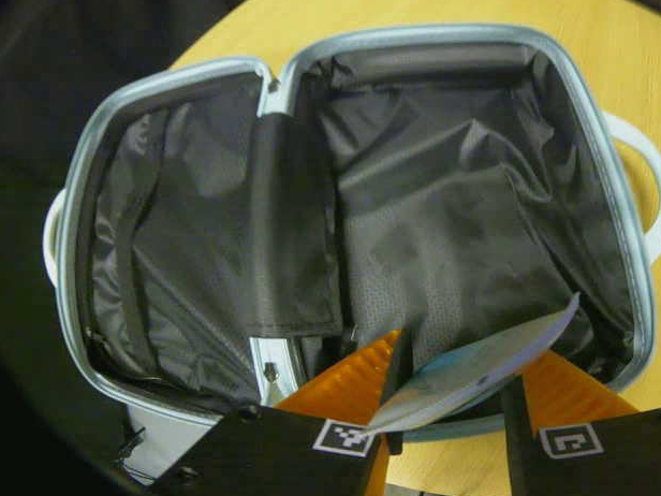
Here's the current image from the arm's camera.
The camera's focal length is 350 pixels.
Checking the spot at (583, 98) against the spot at (552, 12), the farther from the camera turns out to be the spot at (552, 12).
Looking through the camera, the spot at (517, 214) is about 22.0 centimetres away.
The camera sees the spot at (186, 291) at a depth of 22.7 centimetres.
Comparing the spot at (474, 447) with the spot at (269, 62), the nearer to the camera is the spot at (474, 447).
